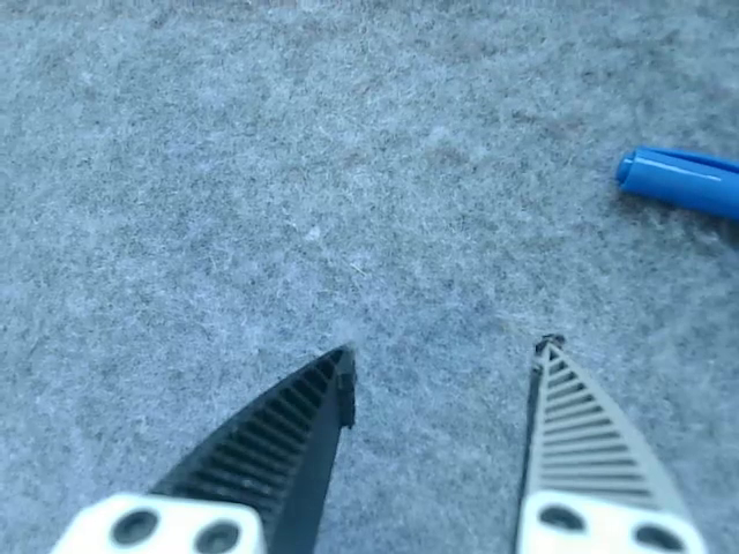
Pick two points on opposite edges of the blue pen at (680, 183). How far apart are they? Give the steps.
True size: about 1.4 cm
Opposite edges: (675, 204), (688, 152)
Size in the image = sqrt((688 - 675)^2 + (204 - 152)^2) = 54 px
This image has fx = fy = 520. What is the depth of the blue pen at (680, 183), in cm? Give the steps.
Depth = focal length * true size / size in the image = 520 * 1.4 / 54 = 13.5 cm
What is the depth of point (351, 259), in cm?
16.5
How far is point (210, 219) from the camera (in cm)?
17.9
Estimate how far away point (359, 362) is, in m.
0.16
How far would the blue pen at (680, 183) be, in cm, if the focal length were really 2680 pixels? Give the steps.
Depth = focal length * true size / size in the image = 2680 * 1.4 / 54 = 69.5 cm
